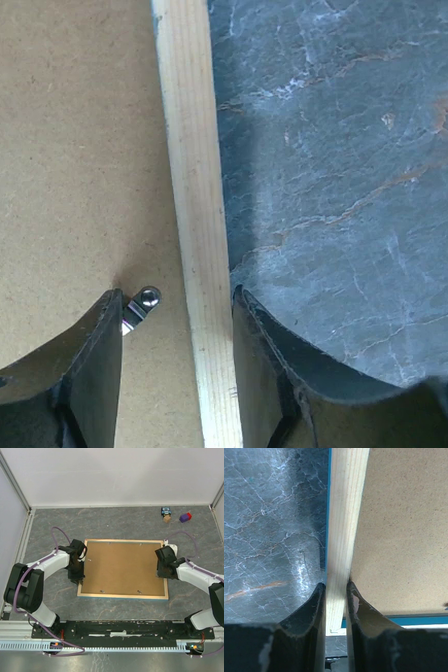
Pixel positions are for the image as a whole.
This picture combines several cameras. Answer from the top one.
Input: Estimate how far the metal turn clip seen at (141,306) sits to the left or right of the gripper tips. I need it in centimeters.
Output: Approximately 1.3cm to the left.
